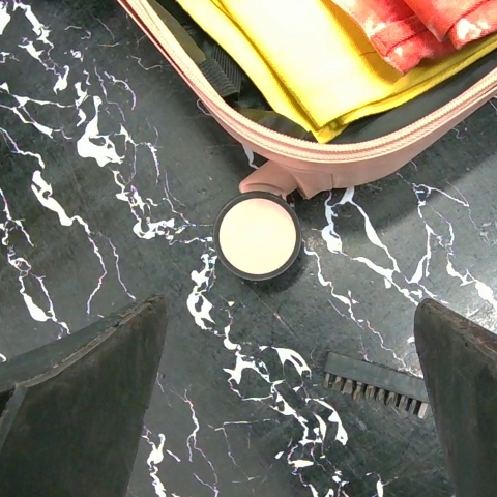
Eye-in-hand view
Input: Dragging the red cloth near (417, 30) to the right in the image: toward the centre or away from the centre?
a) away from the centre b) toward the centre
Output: a) away from the centre
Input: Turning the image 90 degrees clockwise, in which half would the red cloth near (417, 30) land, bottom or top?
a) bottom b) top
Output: a) bottom
